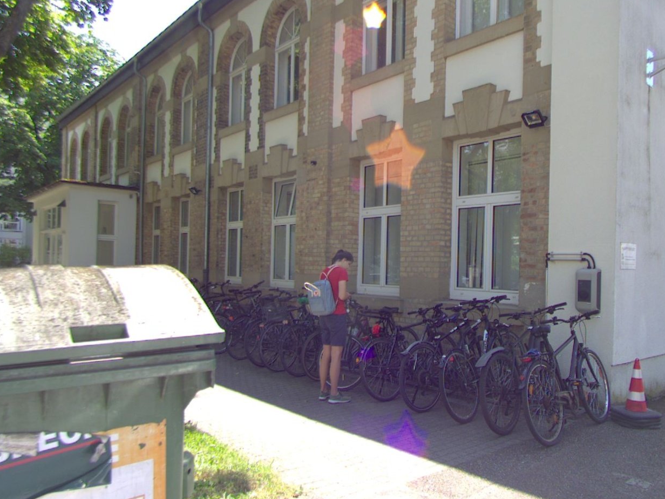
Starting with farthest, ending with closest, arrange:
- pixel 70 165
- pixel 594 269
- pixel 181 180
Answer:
pixel 70 165 > pixel 181 180 > pixel 594 269

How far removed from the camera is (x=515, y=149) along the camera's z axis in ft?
24.8

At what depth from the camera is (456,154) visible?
25.6 feet

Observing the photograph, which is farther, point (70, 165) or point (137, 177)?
point (70, 165)

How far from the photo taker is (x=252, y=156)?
1201 cm

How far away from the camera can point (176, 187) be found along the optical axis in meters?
15.0

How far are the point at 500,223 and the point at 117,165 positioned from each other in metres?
15.7

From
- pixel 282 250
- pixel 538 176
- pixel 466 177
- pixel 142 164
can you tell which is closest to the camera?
pixel 538 176

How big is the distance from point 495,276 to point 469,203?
3.50 ft

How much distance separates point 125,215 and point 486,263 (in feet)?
43.6

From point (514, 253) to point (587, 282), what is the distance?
1.82 metres

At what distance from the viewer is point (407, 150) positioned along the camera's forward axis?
8.26 m

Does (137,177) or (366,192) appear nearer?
(366,192)

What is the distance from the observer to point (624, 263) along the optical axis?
573 cm

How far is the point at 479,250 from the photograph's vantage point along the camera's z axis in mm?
8074

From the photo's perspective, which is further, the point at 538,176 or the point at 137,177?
the point at 137,177

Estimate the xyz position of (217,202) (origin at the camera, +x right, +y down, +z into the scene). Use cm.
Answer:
(-281, -111, 1329)

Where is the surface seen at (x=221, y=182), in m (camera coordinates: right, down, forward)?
(-2.68, -1.54, 13.13)

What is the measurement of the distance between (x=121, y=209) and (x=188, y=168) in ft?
12.6

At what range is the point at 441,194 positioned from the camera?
304 inches

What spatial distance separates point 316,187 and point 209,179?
15.0 ft

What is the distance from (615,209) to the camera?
5.69 metres

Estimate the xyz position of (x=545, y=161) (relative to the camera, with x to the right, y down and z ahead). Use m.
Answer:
(2.61, -1.03, 6.44)
